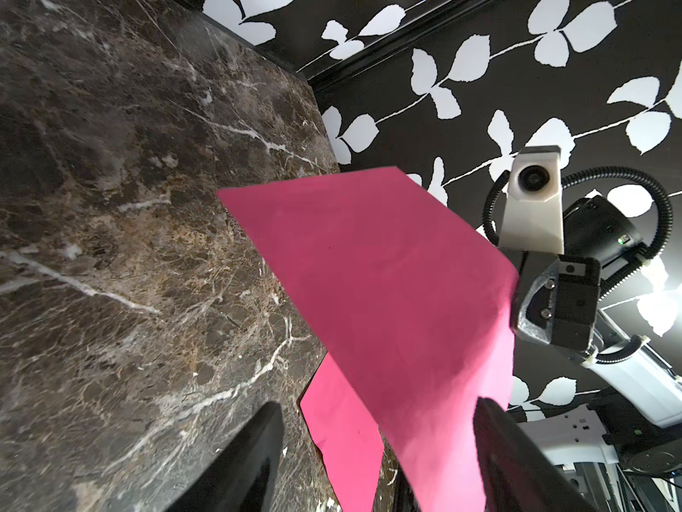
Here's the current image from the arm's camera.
In the wrist camera image, the vertical offset of the paper at (343, 429) from the gripper's pointing line is 11.6 in down.
To bring the tool in line with the paper at (343, 429), nudge it left.
Moving straight along its axis, the tool tip reaches the level of the paper at (343, 429) after 7.2 in.
